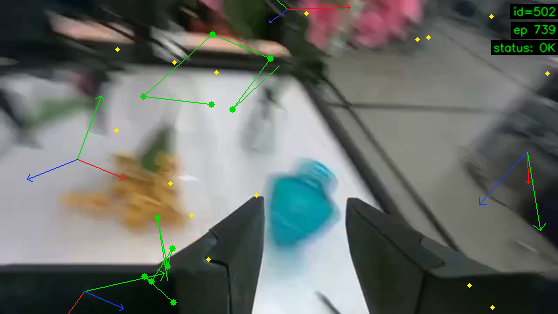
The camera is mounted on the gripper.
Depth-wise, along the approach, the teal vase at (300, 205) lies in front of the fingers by 18.0 cm.
